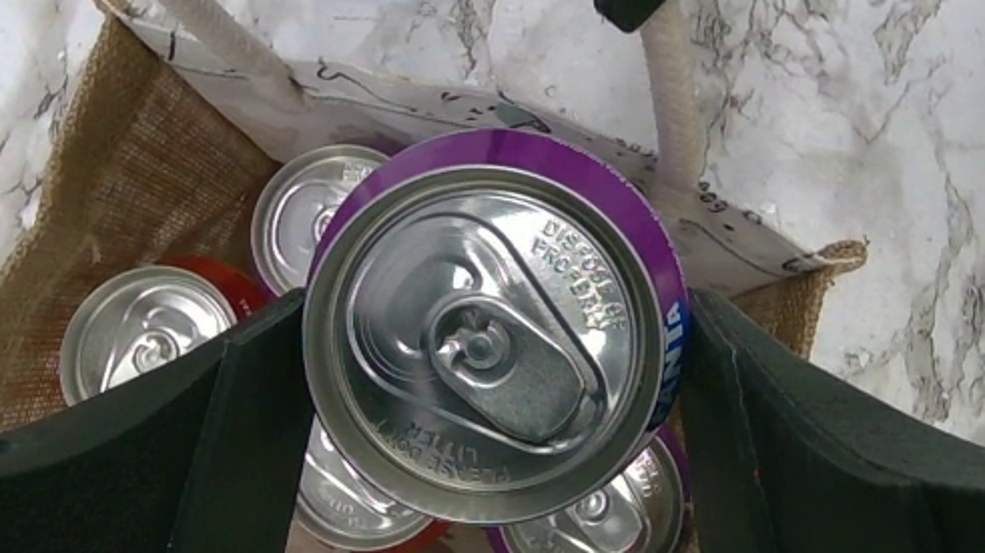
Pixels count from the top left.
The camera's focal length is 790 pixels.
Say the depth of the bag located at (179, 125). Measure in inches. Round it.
Roughly 10 inches from the viewpoint.
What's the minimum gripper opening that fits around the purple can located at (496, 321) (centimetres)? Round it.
About 6 centimetres, judging by the image.
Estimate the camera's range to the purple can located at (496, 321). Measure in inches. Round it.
5 inches or so.
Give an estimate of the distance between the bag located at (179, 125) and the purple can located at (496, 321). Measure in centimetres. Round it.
roughly 18 centimetres
